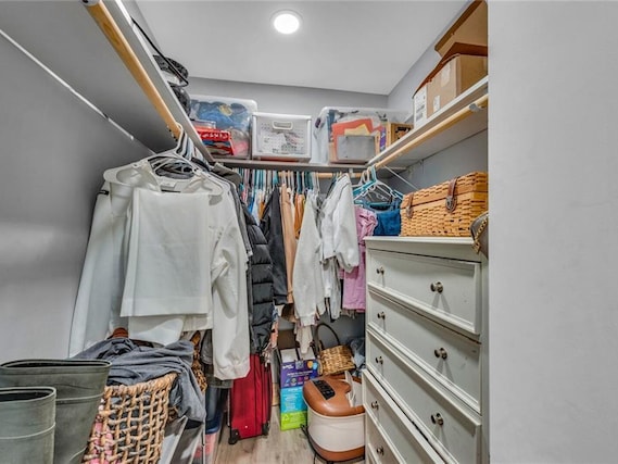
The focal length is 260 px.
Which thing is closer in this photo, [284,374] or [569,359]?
[569,359]

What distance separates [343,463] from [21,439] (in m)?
1.66

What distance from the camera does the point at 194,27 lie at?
4.73 feet

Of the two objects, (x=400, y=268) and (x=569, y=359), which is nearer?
(x=569, y=359)

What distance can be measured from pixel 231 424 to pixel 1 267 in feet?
5.13

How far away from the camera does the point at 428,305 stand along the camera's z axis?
947mm

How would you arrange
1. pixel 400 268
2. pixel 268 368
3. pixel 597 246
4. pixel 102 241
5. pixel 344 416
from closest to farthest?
pixel 597 246 < pixel 102 241 < pixel 400 268 < pixel 344 416 < pixel 268 368

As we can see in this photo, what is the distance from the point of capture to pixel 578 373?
1.12 ft

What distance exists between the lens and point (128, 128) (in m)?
1.05

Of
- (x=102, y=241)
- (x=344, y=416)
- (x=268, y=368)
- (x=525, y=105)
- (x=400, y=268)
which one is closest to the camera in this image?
(x=525, y=105)

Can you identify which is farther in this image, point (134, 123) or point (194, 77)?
point (194, 77)

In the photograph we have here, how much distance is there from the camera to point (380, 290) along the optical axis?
1293mm

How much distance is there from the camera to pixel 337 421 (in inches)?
57.2

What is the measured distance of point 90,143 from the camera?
33.8 inches

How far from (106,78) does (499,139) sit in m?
0.97

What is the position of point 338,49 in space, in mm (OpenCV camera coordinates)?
(179, -1132, 1619)

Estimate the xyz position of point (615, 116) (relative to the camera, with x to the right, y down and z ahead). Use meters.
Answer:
(0.35, -0.13, 0.30)

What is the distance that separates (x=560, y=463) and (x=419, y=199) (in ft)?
2.85

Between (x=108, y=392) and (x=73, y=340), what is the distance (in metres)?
0.38

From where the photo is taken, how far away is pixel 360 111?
1.80m

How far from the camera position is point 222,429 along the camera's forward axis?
1727 millimetres

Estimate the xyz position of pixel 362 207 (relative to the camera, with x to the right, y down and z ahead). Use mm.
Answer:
(344, -163, 1703)

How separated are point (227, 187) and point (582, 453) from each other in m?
1.13
